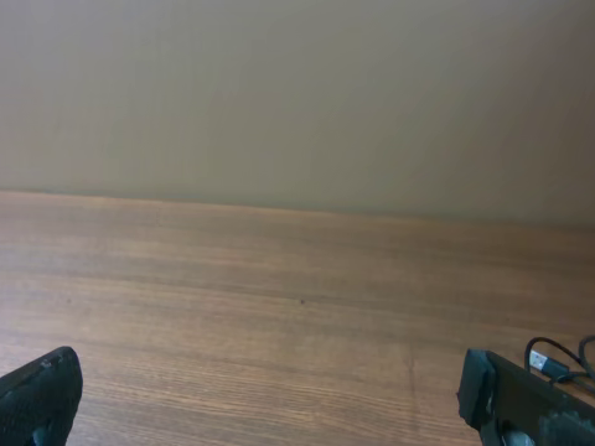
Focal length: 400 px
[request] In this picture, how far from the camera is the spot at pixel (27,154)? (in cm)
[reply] 65.5
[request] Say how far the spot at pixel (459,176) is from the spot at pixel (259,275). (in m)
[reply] 0.343
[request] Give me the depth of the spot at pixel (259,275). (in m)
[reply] 0.465
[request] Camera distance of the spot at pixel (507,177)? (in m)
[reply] 0.601
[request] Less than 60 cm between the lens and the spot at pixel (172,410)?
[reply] Yep
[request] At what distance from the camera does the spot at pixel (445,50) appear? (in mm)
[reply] 534
